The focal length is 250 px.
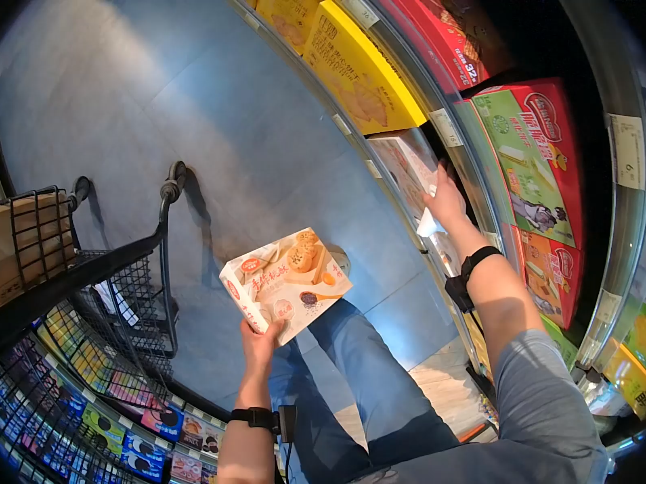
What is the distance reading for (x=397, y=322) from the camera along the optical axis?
3.932 ft

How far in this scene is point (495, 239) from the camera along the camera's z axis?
0.400 meters

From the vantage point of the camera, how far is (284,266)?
0.543 meters

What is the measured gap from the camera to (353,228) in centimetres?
92.4

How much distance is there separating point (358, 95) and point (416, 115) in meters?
0.165

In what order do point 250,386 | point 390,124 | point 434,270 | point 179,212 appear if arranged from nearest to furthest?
1. point 250,386
2. point 390,124
3. point 179,212
4. point 434,270

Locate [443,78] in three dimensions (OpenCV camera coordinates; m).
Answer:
(0.165, -0.225, 0.255)

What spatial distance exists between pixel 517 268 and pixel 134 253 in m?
0.824

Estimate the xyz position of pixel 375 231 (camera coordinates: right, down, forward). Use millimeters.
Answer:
(203, -41, 942)

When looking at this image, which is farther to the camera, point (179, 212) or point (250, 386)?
point (179, 212)

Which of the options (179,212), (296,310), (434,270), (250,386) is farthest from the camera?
(434,270)

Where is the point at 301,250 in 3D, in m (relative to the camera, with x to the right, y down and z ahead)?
(-0.051, 0.020, 0.604)

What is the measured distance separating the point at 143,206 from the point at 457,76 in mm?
951

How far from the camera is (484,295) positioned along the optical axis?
0.297 m

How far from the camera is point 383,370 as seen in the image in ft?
1.518

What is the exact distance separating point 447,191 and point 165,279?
32.84 inches

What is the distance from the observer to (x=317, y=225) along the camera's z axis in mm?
893

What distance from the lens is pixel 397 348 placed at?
51.73 inches

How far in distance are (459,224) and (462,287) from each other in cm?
10.9

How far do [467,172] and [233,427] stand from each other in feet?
1.827

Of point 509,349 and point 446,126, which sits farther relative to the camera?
point 446,126

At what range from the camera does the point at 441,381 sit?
1586 mm
